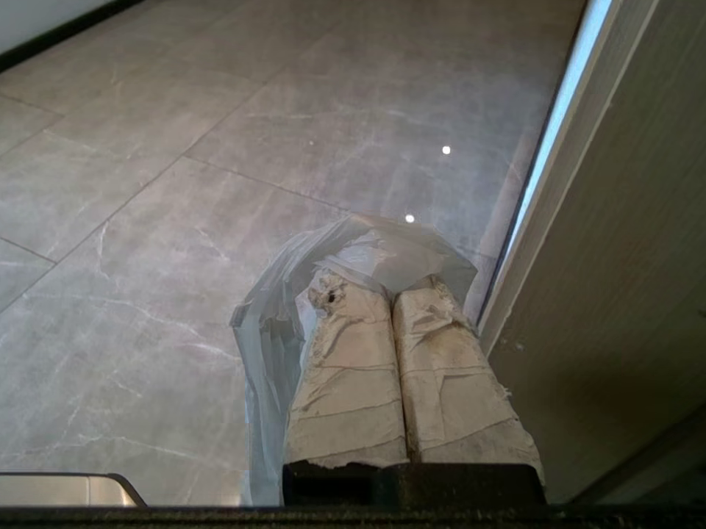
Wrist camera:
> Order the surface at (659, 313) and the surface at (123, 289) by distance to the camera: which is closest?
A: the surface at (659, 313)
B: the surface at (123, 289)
A: the surface at (659, 313)
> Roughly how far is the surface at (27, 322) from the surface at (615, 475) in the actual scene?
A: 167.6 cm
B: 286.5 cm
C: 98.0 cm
C: 98.0 cm
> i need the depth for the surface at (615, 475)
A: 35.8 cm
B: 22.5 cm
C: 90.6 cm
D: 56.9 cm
D: 56.9 cm
